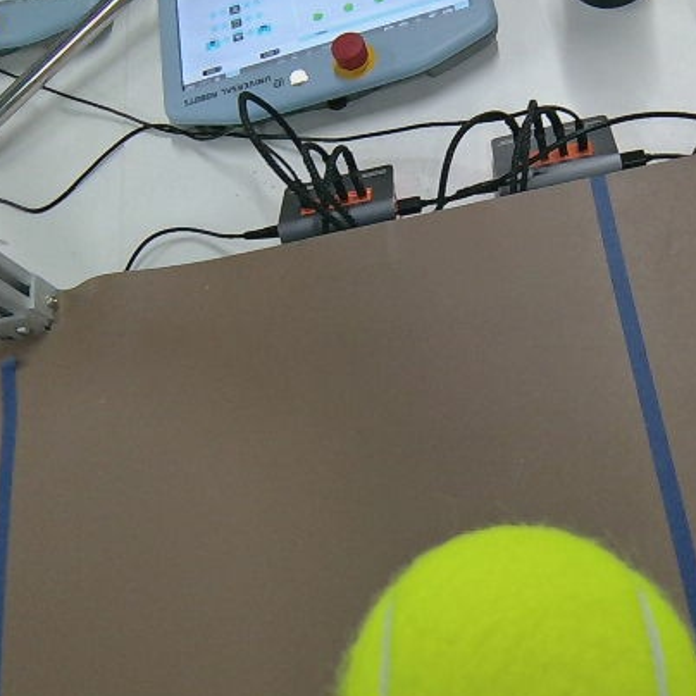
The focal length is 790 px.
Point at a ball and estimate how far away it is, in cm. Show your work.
Location: (519, 653)
Opposite edges: (348, 650), (695, 650)
Apparent span = 695 - 348 = 347 px
Actual span ≈ 6.3 cm
Distance = focal length * actual span / apparent span = 790 * 6.3 / 347 = 14.3 cm
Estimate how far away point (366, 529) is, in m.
0.450
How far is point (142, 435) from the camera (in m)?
0.497
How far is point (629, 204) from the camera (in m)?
0.493
